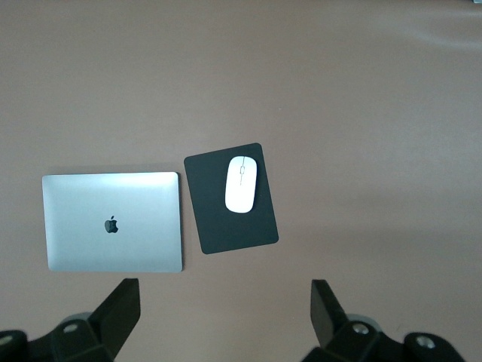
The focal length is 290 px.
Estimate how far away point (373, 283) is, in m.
0.590
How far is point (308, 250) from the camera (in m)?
0.598
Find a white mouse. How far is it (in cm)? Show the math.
Pixel: (243, 167)
Opposite edges: (238, 212), (243, 156)
Size in the image = sqrt((243 - 238)**2 + (212 - 156)**2) = 56 px
Actual size ~ 11.2 cm
Depth = focal length * actual size / size in the image = 290 * 11.2 / 56 = 58.0 cm
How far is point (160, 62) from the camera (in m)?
0.600
